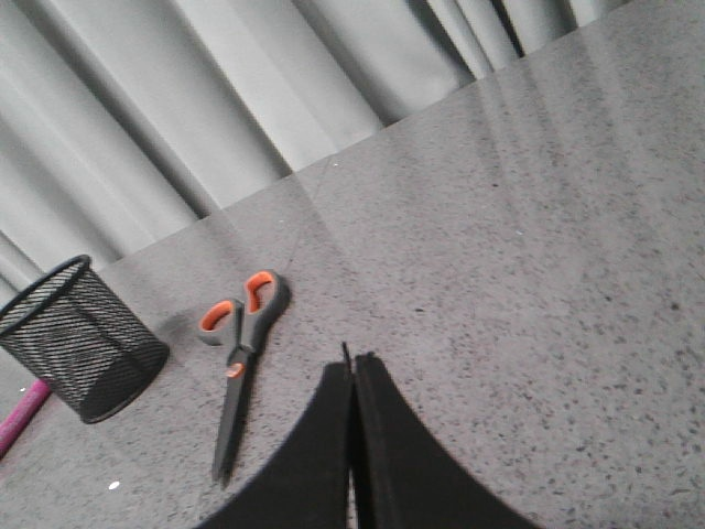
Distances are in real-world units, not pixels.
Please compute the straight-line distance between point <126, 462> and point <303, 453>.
~0.311 m
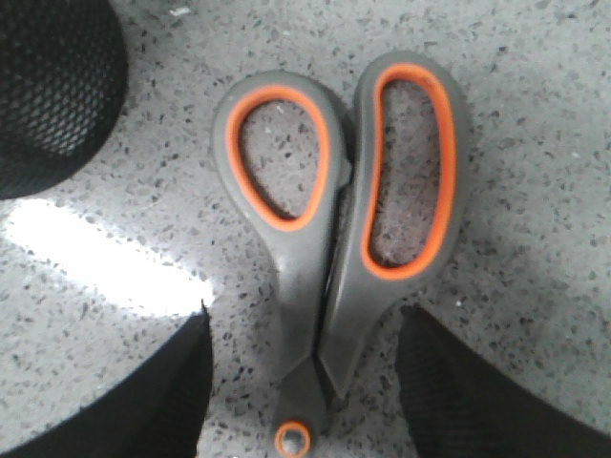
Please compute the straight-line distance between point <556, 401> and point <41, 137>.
~0.170 m
